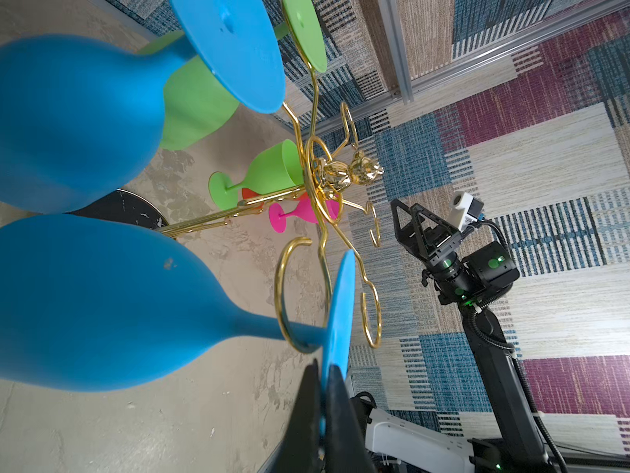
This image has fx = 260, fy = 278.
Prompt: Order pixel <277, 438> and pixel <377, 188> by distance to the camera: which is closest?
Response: pixel <277, 438>

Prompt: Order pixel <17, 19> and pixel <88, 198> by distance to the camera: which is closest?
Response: pixel <88, 198>

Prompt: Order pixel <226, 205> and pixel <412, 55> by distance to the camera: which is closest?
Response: pixel <226, 205>

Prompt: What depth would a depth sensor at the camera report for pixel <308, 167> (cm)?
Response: 20.1

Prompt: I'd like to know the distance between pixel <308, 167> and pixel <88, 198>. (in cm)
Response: 14.0

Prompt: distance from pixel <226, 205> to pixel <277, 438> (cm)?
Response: 43.2

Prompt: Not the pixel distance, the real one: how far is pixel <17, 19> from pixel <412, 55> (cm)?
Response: 73.0

